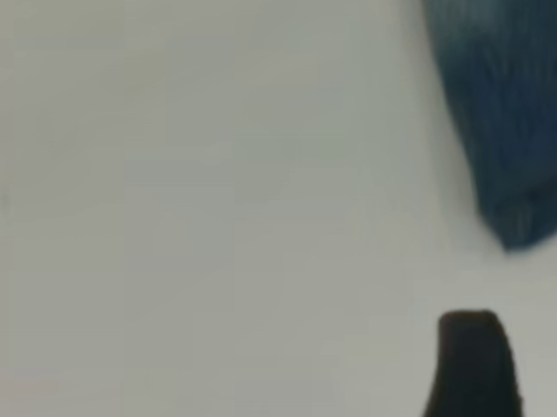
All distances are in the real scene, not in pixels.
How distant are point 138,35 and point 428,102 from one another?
0.545 ft

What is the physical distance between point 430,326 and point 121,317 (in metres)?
0.16

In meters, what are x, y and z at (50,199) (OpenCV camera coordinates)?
(-0.120, -0.005, 0.572)

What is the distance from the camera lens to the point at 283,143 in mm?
557

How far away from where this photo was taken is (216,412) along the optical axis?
20.76 inches

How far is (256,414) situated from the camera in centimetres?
52.3

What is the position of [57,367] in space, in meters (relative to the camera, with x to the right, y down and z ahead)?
(-0.110, 0.080, 0.549)

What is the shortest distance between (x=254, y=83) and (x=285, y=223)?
0.264 feet

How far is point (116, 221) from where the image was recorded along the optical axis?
56.2cm

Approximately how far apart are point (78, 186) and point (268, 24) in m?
0.13

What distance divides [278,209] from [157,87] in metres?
0.10

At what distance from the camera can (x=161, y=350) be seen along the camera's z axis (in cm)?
54.0

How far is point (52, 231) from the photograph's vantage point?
56.7cm

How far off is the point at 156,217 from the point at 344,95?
118mm

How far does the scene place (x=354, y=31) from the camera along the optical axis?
56.6 centimetres

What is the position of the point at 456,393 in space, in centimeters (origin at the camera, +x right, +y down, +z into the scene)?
(1.7, 1.8, 10.4)

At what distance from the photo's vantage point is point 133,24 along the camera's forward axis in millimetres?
591

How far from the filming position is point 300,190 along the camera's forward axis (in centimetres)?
54.9
